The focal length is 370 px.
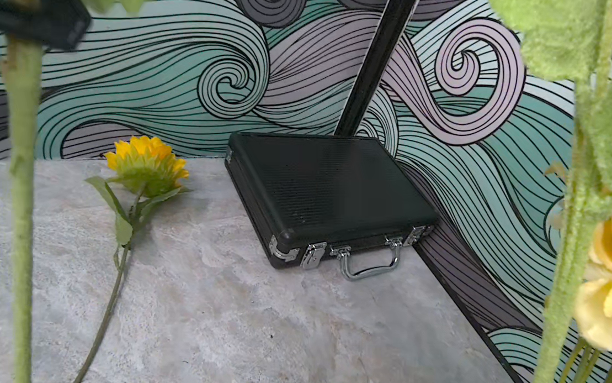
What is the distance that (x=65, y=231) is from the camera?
433 mm

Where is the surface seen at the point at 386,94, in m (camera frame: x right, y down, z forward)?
(0.157, -0.171, 0.725)

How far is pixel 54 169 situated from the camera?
49.4 cm

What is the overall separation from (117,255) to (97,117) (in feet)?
0.79

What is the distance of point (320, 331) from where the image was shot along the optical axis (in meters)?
0.45

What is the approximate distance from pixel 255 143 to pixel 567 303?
1.613 feet

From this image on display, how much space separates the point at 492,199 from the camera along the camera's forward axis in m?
0.55

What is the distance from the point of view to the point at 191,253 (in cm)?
47.1

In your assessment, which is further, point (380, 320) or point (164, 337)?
point (380, 320)

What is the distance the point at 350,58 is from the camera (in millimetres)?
716

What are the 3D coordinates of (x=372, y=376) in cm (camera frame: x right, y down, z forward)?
(8.1, 21.0, 43.1)

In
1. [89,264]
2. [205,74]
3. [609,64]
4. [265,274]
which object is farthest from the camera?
[205,74]

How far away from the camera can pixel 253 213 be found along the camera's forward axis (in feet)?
1.74

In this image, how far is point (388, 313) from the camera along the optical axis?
1.692 ft

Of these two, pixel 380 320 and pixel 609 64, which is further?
pixel 380 320

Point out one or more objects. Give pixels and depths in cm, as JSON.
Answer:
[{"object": "case", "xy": [331, 197], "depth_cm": 54.7}]

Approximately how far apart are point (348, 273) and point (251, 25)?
37.6 centimetres

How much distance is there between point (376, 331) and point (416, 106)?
14.89 inches
